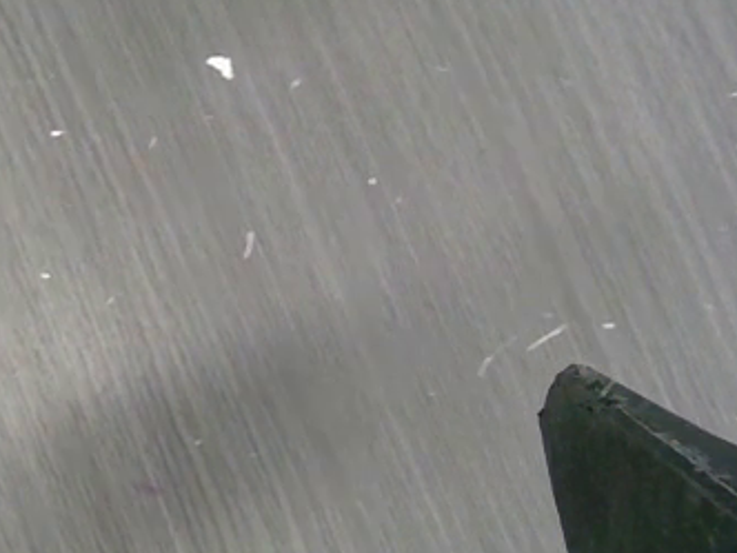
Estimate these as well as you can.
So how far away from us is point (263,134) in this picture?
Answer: 13.4 inches
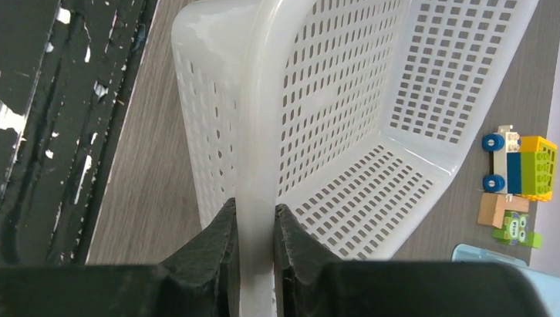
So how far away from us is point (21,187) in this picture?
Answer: 9.8 inches
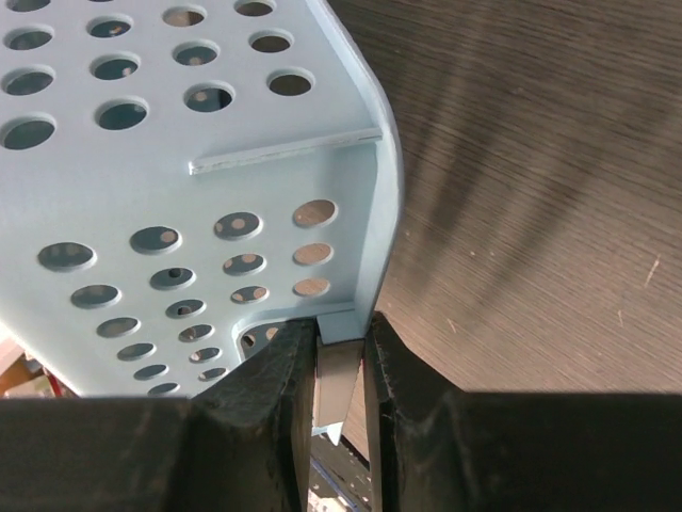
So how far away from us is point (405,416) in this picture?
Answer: 2.5 inches
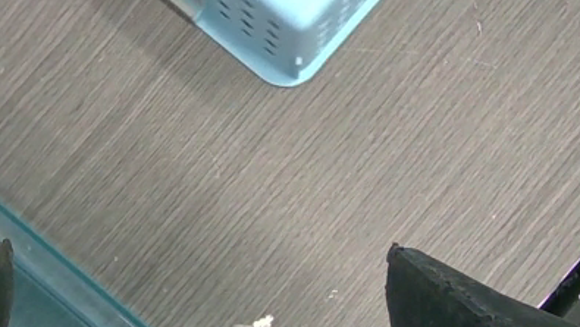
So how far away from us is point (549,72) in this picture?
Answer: 13.7 inches
